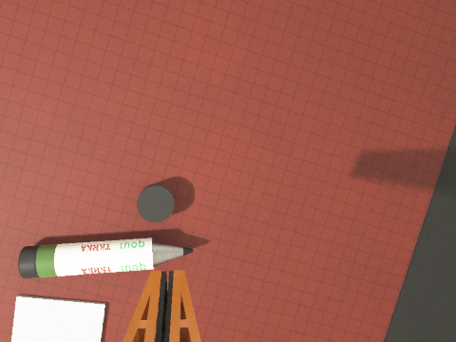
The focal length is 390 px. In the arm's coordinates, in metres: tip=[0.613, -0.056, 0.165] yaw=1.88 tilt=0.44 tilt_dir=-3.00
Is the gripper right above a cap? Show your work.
Cap: at (156, 202)
Where the gripper would land: (166, 226)
Gap right in the image ≈ -0.006 m
Gap up in the image ≈ 0.018 m
Image right, in the arm's axes = (cos(yaw), sin(yaw)) = (cos(1.88), sin(1.88)) = (-0.304, 0.953)
Image up, in the arm's axes = (-sin(yaw), cos(yaw)) = (-0.953, -0.304)
Move = gap right * image right + gap up * image up = -0.006 * (-0.304, 0.953) + 0.018 * (-0.953, -0.304) = (-0.015, -0.011) m
Goal = tip + move = (0.613, -0.056) + (-0.015, -0.011) = (0.598, -0.067) m
Distance to move = sqrt((-0.015)^2 + (-0.011)^2) = 0.019 m
Lined up (within 0.02 m)? 0.019 < 0.02, so yes
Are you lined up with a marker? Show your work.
Marker: at (96, 257)
Where the gripper would land: (166, 226)
Gap right in the image ≈ -0.041 m
Gap up in the image ≈ -0.013 m
Image right, in the arm's axes = (cos(yaw), sin(yaw)) = (cos(1.88), sin(1.88)) = (-0.304, 0.953)
Image up, in the arm's axes = (-sin(yaw), cos(yaw)) = (-0.953, -0.304)
Move = gap right * image right + gap up * image up = -0.041 * (-0.304, 0.953) + (-0.013) * (-0.953, -0.304) = (0.025, -0.035) m
Goal = tip + move = (0.613, -0.056) + (0.025, -0.035) = (0.638, -0.091) m
Distance to move = sqrt(0.025^2 + (-0.035)^2) = 0.043 m
Lined up (within 0.02 m)? 0.043 >= 0.02, so no
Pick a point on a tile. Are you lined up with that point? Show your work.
Tile: at (57, 320)
Where the gripper would land: (166, 226)
Gap right in the image ≈ -0.069 m
Gap up in the image ≈ -0.057 m
Image right, in the arm's axes = (cos(yaw), sin(yaw)) = (cos(1.88), sin(1.88)) = (-0.304, 0.953)
Image up, in the arm's axes = (-sin(yaw), cos(yaw)) = (-0.953, -0.304)
Move = gap right * image right + gap up * image up = -0.069 * (-0.304, 0.953) + (-0.057) * (-0.953, -0.304) = (0.075, -0.048) m
Goal = tip + move = (0.613, -0.056) + (0.075, -0.048) = (0.688, -0.104) m
Distance to move = sqrt(0.075^2 + (-0.048)^2) = 0.089 m
Lined up (within 0.02 m)? 0.089 >= 0.02, so no
